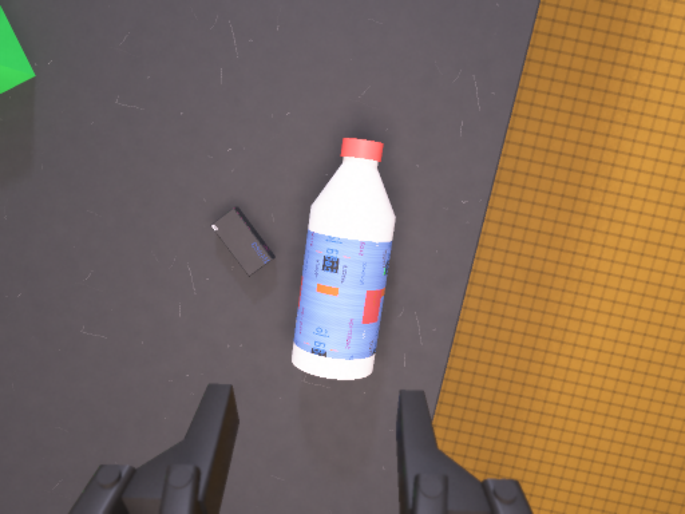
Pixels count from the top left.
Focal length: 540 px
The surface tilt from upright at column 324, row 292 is 67 deg.
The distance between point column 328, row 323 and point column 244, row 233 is 10.2 cm.
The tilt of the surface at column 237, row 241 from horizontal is 0 deg.
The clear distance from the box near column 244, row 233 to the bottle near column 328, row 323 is 2.8 cm.
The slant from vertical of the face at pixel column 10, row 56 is 0 deg.
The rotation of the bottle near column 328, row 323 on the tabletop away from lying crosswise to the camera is 82 deg.
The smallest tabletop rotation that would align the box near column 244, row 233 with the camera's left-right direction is 54 deg.
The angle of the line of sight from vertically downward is 8 deg.
